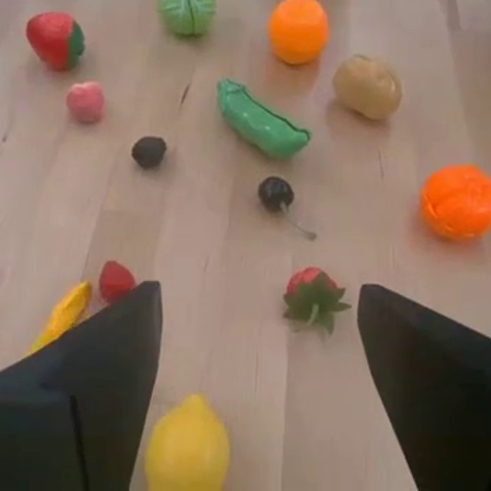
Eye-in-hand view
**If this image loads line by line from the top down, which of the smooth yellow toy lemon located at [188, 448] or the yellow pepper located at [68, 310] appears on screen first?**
the yellow pepper

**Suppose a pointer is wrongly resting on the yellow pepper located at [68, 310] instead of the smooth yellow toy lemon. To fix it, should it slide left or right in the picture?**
right

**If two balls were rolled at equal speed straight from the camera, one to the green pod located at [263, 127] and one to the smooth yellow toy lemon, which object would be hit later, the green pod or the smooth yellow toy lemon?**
the green pod

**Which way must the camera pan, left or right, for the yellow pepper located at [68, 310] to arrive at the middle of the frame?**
left

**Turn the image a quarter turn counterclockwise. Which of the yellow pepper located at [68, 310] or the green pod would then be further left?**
the green pod

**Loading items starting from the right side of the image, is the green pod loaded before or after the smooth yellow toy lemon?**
before

